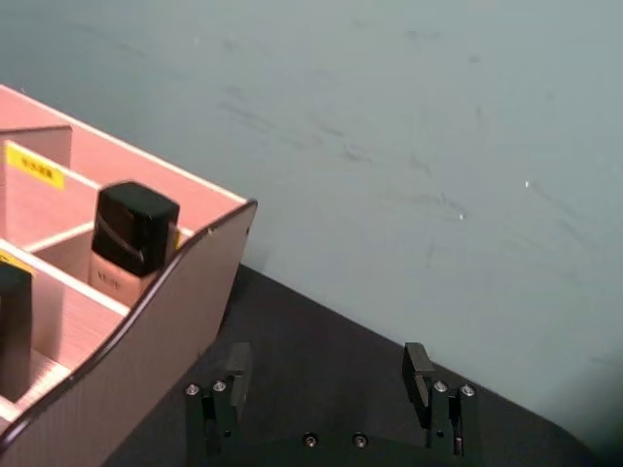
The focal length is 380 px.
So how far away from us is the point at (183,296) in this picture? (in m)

0.223 m

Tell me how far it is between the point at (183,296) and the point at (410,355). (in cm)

13.4 cm

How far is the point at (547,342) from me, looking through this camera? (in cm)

39.4 cm

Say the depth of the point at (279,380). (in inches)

12.6 in

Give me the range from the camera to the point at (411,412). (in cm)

34.6 cm

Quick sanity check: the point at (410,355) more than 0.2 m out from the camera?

no

